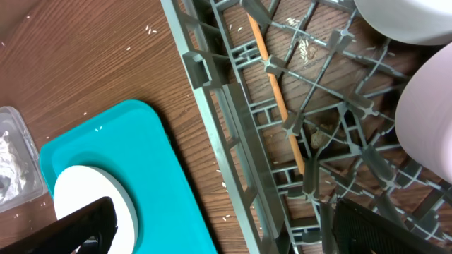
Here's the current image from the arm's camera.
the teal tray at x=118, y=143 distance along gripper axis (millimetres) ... 244
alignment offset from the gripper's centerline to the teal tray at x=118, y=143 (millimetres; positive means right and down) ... [-169, 105]
